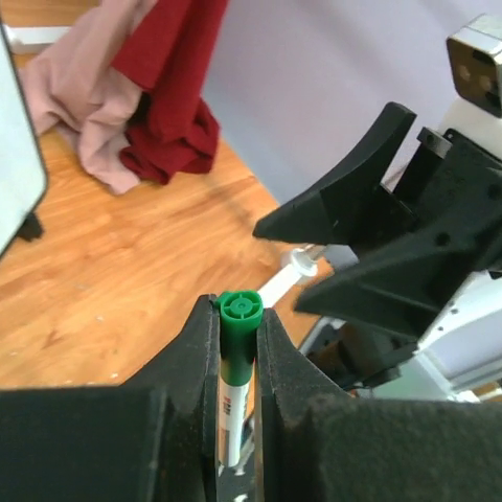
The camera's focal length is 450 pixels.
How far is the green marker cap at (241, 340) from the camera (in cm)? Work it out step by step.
Real size ≈ 2.7 cm
Endpoints: (239, 291), (244, 384)
Apparent size = √((244 − 239)² + (384 − 291)²) = 93 px
Distance = focal length × real size ÷ apparent size = 450 × 2.7 ÷ 93 = 13.1 cm
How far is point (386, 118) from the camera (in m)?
0.284
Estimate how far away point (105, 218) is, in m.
0.555
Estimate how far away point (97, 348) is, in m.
0.456
